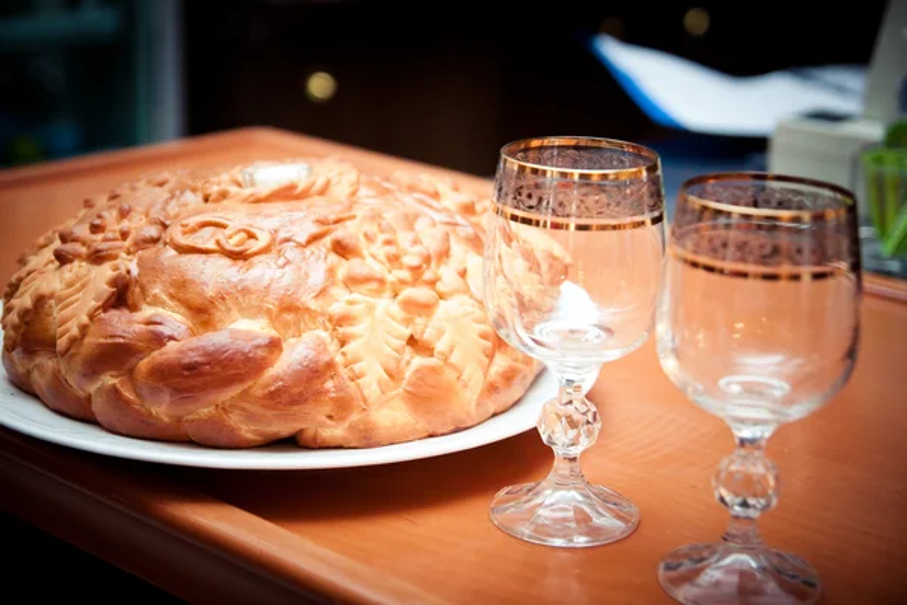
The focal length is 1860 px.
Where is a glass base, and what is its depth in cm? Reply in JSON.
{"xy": [564, 513], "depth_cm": 73.6}
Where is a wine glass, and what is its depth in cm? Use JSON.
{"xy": [572, 307], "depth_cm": 72.6}
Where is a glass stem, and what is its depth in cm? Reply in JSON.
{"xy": [570, 427], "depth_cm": 73.7}
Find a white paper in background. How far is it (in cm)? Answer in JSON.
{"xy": [724, 91], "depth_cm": 165.1}
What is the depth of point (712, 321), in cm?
65.8
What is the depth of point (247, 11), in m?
2.155
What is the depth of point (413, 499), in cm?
75.6
